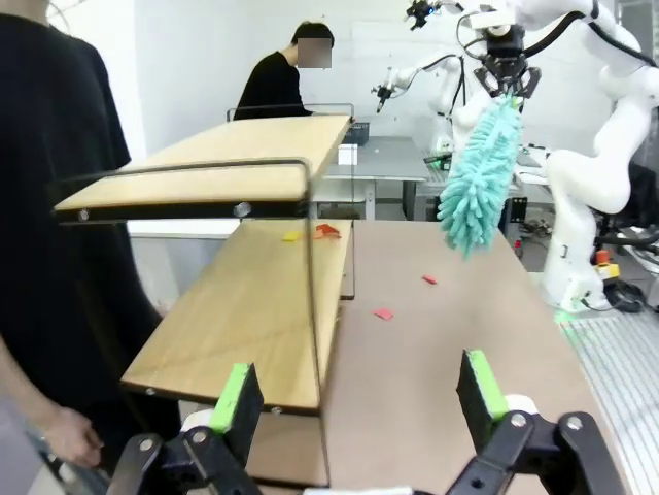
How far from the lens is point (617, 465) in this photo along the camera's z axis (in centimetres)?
32.7

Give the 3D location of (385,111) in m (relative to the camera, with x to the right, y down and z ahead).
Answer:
(0.485, -1.262, 3.159)

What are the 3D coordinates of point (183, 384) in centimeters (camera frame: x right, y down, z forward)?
(-13.6, 12.1, 31.2)

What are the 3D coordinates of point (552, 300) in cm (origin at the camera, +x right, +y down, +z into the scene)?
(58.0, 12.4, 85.8)

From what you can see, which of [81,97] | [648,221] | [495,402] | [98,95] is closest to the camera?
[495,402]

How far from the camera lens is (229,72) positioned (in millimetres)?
2551

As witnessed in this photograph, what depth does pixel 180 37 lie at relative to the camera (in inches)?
72.62

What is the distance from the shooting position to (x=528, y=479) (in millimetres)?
347

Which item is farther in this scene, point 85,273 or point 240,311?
point 85,273

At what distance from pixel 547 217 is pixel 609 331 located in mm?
2791

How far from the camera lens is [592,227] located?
769 millimetres

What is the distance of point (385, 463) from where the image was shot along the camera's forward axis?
0.396 metres

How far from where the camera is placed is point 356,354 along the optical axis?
22.57 inches

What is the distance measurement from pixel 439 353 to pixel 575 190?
539mm

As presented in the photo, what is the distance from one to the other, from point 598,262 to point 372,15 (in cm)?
282.7

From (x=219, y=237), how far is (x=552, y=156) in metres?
0.935

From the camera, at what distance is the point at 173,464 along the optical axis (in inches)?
3.36

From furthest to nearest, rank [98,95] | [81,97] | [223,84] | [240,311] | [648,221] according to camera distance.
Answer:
[223,84], [648,221], [98,95], [81,97], [240,311]

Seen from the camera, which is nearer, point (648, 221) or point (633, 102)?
point (633, 102)

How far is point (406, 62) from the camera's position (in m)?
2.943

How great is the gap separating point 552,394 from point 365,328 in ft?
1.087

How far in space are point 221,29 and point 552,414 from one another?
290.5 centimetres
